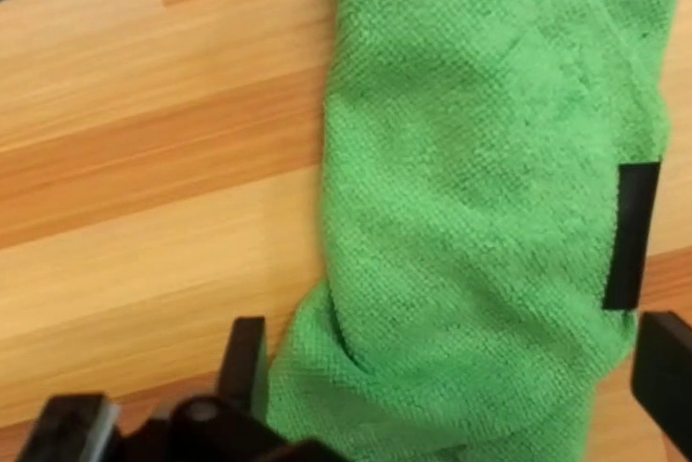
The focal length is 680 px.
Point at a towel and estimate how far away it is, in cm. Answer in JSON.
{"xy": [494, 112], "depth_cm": 19.9}
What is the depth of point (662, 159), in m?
0.217
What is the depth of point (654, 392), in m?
0.154
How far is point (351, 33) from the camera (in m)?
0.201
